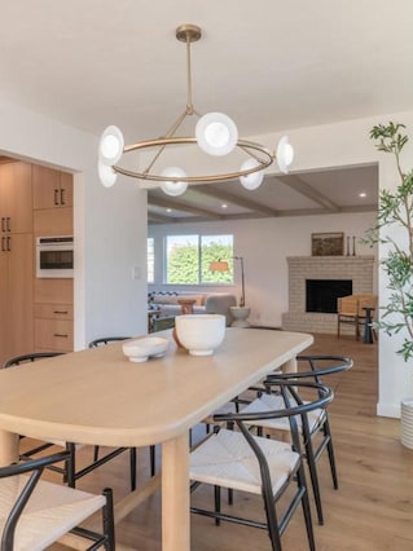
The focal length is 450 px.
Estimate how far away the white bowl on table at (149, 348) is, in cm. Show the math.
Edge pixels: (123, 353), (170, 344)
Real size ~ 20.3 cm
Size in the image = sqrt((170 - 123)**2 + (353 - 344)**2) = 48 px
Distance from the camera = focal length * real size / size in the image = 450 * 20.3 / 48 = 190.3 cm
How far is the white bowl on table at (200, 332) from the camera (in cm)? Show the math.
Edge pixels: (174, 331), (226, 331)
Real size ~ 23.1 cm
Size in the image = 226 - 174 = 52 px
Distance from the camera = focal length * real size / size in the image = 450 * 23.1 / 52 = 199.9 cm
